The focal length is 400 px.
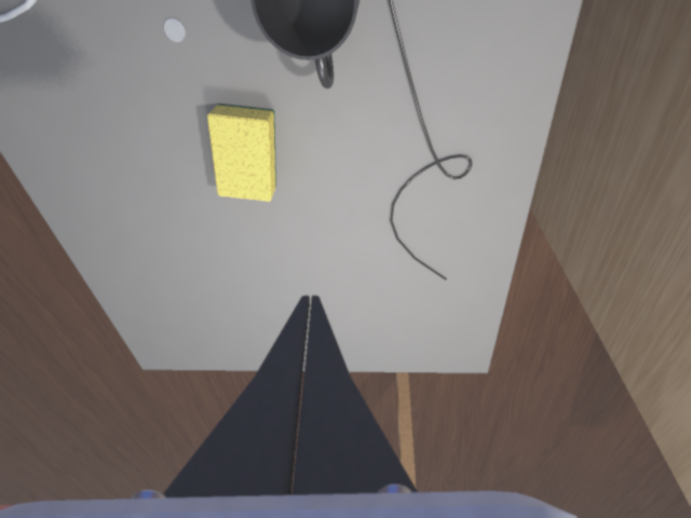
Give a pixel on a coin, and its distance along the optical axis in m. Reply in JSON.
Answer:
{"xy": [174, 29], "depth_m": 0.434}

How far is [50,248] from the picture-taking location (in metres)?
1.932

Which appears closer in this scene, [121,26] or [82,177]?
[121,26]

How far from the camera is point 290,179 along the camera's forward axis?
543 millimetres

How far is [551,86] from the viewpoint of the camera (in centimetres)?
44.9

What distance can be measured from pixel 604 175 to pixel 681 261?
0.274 m

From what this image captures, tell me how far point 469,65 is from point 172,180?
15.95 inches

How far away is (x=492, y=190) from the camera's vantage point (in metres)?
0.535

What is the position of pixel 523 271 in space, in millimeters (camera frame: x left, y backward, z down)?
(-811, -1839, 57)

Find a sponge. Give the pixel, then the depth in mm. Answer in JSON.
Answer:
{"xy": [243, 151], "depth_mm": 479}

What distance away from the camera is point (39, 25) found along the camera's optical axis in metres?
0.441

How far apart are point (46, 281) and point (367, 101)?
226.2 centimetres

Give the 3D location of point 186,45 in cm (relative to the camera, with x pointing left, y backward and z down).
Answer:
(17.6, -44.5, -23.6)

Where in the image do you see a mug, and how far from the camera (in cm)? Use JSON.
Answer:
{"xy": [308, 29], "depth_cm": 42.4}

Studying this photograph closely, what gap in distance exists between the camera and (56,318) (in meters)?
2.270

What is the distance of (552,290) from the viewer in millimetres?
1903

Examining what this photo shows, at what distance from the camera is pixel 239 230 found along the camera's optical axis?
60.4 cm

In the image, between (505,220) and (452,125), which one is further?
(505,220)

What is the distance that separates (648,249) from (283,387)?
0.798 meters

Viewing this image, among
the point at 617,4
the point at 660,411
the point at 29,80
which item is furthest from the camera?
the point at 617,4
